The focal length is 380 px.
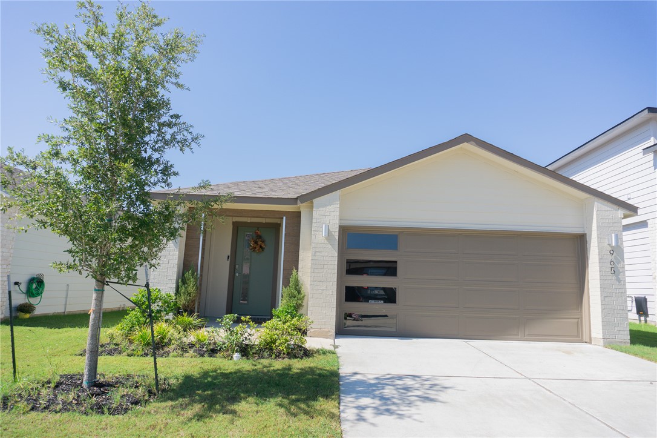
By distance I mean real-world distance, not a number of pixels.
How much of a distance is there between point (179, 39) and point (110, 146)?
63.9 inches

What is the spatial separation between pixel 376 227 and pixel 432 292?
6.25 ft

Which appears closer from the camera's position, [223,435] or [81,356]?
[223,435]

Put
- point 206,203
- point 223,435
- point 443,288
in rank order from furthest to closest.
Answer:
point 443,288
point 206,203
point 223,435

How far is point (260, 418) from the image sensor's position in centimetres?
367

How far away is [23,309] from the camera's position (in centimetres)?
891

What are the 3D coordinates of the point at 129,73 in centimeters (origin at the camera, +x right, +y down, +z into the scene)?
(-233, -171, 442)

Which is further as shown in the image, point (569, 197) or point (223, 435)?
point (569, 197)

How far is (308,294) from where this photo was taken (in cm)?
853

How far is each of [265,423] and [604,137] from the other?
14218mm

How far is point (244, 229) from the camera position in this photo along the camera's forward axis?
1029 centimetres

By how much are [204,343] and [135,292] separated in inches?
320

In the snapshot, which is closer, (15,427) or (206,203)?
(15,427)

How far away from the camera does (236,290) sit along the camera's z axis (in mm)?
10094

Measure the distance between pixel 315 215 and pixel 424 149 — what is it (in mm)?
2794

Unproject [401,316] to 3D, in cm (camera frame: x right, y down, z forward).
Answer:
(162, 216, 836)

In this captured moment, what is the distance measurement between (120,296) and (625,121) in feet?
55.3

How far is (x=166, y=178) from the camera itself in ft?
16.1

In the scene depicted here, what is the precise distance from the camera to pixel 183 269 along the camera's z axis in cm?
902

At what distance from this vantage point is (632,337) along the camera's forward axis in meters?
9.01

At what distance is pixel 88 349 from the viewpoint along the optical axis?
14.3 ft

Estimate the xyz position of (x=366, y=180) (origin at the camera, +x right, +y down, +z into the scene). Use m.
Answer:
(0.83, -0.85, 8.30)

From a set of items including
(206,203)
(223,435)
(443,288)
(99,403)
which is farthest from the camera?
(443,288)
